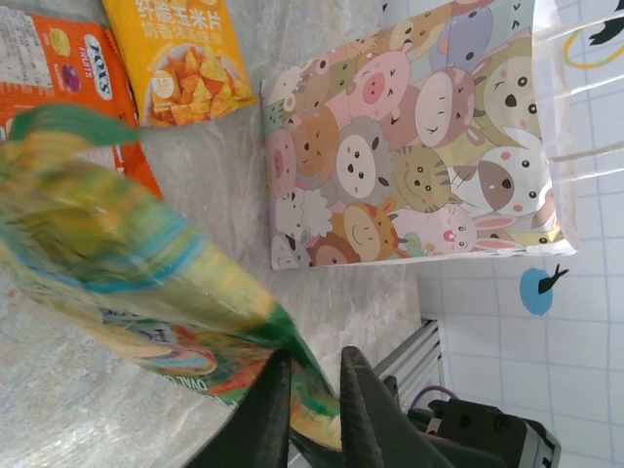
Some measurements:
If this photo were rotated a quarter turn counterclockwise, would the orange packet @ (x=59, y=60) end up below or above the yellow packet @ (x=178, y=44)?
Below.
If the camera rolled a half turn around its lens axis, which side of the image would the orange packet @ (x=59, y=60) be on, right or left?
Right.
